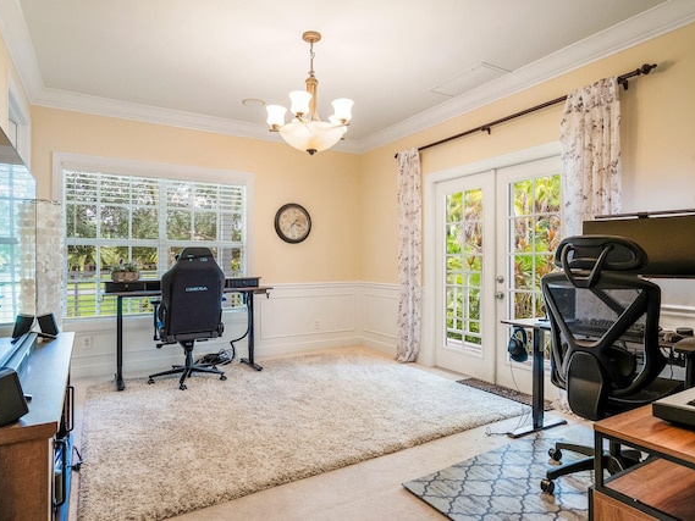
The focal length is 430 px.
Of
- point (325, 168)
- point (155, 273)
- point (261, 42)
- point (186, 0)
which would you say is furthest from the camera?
point (325, 168)

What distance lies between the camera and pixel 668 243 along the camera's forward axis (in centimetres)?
244

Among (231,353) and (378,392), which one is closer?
(378,392)

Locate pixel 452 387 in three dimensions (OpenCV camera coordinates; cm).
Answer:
(93, 113, 383)

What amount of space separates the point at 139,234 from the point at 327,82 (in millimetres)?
2461

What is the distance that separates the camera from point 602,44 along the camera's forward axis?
10.1 ft

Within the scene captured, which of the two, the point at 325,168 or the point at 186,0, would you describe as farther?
the point at 325,168

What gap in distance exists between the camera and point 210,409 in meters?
3.23

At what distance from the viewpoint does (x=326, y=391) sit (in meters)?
3.71

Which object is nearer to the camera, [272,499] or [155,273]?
[272,499]

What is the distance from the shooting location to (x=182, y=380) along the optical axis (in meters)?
3.74

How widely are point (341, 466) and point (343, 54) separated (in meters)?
2.87

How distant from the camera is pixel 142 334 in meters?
4.31

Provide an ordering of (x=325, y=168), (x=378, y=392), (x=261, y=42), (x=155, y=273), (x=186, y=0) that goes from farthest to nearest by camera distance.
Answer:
(x=325, y=168), (x=155, y=273), (x=378, y=392), (x=261, y=42), (x=186, y=0)

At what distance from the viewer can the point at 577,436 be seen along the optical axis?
281cm

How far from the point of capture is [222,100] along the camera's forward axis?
4.14 m

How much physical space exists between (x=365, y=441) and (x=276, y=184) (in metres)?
3.34

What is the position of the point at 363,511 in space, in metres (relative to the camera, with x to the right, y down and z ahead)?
(0.07, 1.17, 1.98)

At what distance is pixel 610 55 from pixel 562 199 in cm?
104

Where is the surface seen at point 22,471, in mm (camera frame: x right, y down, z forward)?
(-831, 540, 1062)

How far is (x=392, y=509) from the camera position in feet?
6.57

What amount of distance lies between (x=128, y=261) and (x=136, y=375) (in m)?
1.14

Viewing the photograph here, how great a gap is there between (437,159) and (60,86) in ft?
12.1
